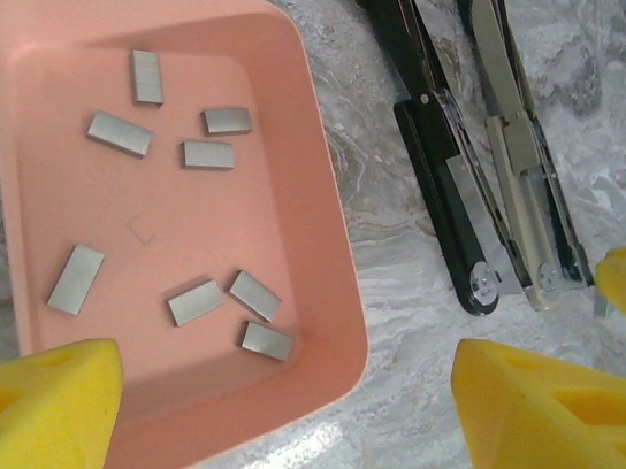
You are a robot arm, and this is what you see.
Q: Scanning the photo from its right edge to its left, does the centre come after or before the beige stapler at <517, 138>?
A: after
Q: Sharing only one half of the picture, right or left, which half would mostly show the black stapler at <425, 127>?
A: right
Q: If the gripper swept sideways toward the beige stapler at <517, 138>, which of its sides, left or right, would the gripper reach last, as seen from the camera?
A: right
